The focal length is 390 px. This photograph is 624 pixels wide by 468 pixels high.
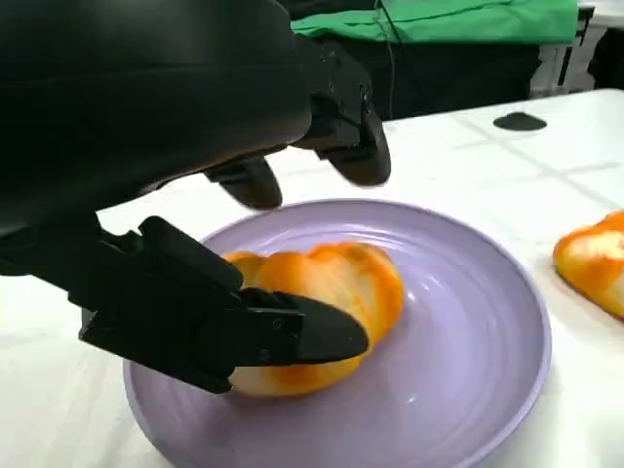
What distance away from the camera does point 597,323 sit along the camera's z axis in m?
0.206

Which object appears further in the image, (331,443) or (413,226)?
(413,226)

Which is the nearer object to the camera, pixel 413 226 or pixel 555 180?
pixel 413 226

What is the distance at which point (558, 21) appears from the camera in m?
0.697

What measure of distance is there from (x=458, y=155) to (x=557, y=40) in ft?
1.653

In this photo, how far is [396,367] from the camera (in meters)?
0.190

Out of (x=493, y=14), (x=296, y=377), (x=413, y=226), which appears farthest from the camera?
(x=493, y=14)

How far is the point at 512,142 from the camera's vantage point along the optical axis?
431 mm

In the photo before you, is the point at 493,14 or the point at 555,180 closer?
the point at 555,180

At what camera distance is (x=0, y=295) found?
26.9cm

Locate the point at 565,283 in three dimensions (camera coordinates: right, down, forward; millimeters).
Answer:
(152, 29, 234)

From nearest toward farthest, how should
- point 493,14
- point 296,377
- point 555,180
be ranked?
point 296,377
point 555,180
point 493,14

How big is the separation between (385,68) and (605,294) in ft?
1.980

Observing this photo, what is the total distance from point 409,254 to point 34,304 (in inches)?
10.08

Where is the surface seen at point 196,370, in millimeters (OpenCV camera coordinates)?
(-33, 36, 103)

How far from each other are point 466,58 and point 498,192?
1.628ft

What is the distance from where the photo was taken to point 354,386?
18.3 centimetres

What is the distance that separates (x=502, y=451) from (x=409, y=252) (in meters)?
0.130

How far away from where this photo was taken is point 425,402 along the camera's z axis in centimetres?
17.2

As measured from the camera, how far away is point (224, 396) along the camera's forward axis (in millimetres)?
183

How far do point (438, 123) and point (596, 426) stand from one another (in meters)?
0.420

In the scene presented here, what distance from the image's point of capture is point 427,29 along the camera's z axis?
68.3 centimetres

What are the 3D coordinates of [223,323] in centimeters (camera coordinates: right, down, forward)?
(-2.5, 2.3, 10.2)
